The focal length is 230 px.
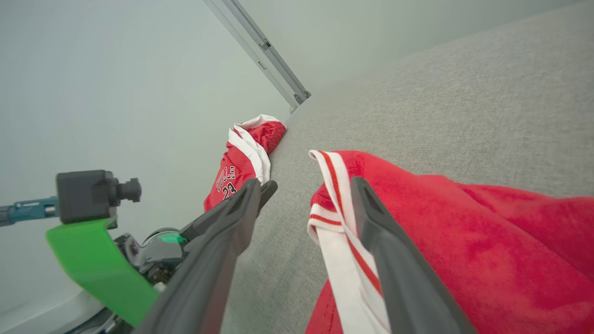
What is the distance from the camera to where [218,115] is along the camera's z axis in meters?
0.802

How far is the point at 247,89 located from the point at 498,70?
0.778 metres

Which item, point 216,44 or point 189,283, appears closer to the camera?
point 189,283

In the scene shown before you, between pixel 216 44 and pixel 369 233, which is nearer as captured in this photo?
pixel 369 233

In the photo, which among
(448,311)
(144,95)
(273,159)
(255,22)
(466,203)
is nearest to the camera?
(448,311)

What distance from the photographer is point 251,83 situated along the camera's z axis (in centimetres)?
86.3

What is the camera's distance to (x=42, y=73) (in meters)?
0.545

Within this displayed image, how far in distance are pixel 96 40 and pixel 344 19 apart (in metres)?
0.702

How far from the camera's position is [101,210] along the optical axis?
0.476 ft

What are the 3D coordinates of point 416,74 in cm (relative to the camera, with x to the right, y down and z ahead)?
(15.0, -11.5, 28.5)

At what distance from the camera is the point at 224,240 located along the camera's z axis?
0.251 ft

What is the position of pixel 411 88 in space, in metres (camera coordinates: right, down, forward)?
(0.135, -0.092, 0.268)

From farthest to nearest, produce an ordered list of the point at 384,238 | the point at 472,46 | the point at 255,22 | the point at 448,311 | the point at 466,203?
the point at 255,22
the point at 472,46
the point at 466,203
the point at 384,238
the point at 448,311

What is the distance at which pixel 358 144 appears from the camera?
0.259 metres

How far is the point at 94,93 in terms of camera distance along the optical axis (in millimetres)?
612

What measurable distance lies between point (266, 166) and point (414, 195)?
10.86 inches

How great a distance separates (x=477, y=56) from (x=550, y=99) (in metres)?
0.108

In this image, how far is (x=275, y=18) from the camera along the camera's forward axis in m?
0.803

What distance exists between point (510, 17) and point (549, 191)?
1.795 feet

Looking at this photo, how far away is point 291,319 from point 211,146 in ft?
2.313

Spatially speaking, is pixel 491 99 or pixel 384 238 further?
pixel 491 99

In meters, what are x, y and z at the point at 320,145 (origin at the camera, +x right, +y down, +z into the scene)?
(0.034, -0.029, 0.320)

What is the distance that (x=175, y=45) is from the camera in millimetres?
717
